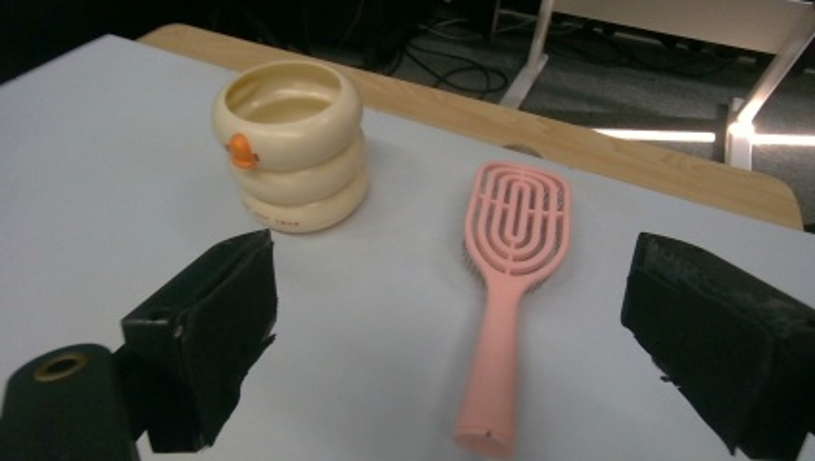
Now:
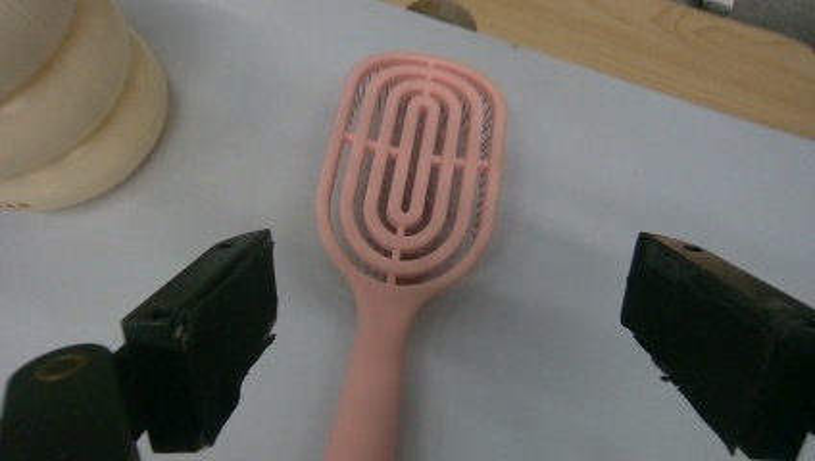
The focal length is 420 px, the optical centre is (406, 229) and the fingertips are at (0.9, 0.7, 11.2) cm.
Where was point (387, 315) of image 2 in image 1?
[506, 293]
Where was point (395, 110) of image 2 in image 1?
[505, 186]
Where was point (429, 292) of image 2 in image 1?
[529, 281]
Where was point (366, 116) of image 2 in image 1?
[489, 187]
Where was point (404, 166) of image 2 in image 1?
[513, 213]
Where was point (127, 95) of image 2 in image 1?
[355, 178]
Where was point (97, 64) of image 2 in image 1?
[350, 161]
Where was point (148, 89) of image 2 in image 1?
[362, 178]
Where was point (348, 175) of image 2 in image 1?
[482, 215]
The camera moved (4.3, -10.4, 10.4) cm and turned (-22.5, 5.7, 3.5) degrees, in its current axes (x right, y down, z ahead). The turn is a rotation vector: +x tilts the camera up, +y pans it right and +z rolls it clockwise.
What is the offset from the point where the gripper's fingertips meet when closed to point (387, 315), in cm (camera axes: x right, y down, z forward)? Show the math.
Same point in image 1: (506, 293)
Lens distortion: small
With the camera's turn undone = (506, 293) rotated by (22.5, -5.7, -3.5) degrees = (462, 121)
Shift in y = 121 - 315 = -194 px
Pixels from centre = 121 - 229 = -108 px
Depth = (focal length * move down - pixels from centre * move ahead) / shift = (420 * (-10.4) - (-108) * 10.4) / (-194) = (-4368 - (-1123.2)) / (-194) = -3244.8 / (-194) = 16.7 cm
Right of the camera = (x - centre x) * depth / focal length = (387 - 406) * 16.7 / 420 = -0.8 cm
Down from the camera = (y - centre y) * depth / focal length = (315 - 229) * 16.7 / 420 = 3.4 cm
Offset = (right, down, depth) - fingertips = (-0.8, 3.4, 16.7) - (0.9, 0.7, 11.2) = (-1.7, 2.7, 5.5) cm
Between the fingers? no
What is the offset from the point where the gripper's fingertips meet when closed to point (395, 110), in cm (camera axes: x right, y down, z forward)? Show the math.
Same point in image 1: (505, 186)
Lens distortion: small
With the camera's turn undone = (505, 186) rotated by (22.5, -5.7, -3.5) degrees = (463, -1)
Shift in y = -1 - 110 = -111 px
Pixels from centre = -1 - 229 = -230 px
Depth = (focal length * move down - pixels from centre * move ahead) / shift = (420 * (-10.4) - (-230) * 10.4) / (-111) = (-4368 - (-2392)) / (-111) = -1976 / (-111) = 17.8 cm
Right of the camera = (x - centre x) * depth / focal length = (395 - 406) * 17.8 / 420 = -0.5 cm
Down from the camera = (y - centre y) * depth / focal length = (110 - 229) * 17.8 / 420 = -5.0 cm
Offset = (right, down, depth) - fingertips = (-0.5, -5.0, 17.8) - (0.9, 0.7, 11.2) = (-1.4, -5.7, 6.6) cm
Between the fingers? no
